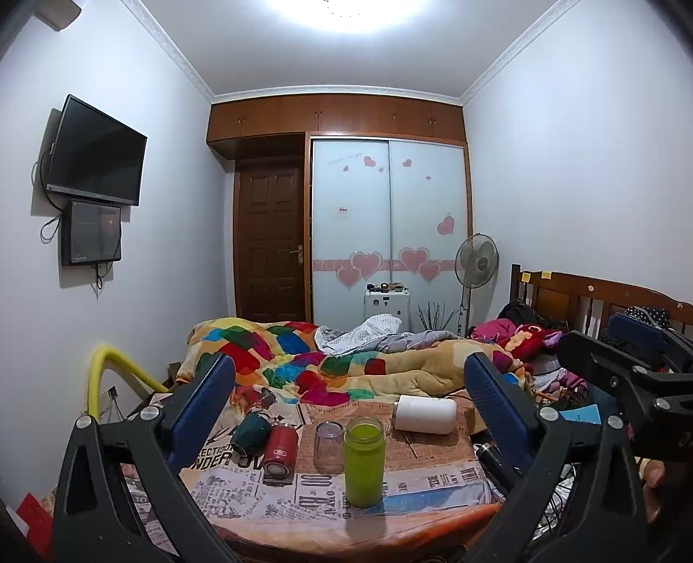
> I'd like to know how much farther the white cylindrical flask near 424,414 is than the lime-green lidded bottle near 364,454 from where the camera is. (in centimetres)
19
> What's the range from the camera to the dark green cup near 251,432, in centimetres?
48
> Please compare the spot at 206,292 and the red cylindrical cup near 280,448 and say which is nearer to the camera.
red cylindrical cup near 280,448
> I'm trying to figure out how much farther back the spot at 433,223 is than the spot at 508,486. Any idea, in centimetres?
209
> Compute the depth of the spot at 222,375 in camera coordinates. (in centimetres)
11
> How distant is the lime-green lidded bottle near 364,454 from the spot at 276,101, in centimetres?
280
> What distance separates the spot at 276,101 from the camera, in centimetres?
218
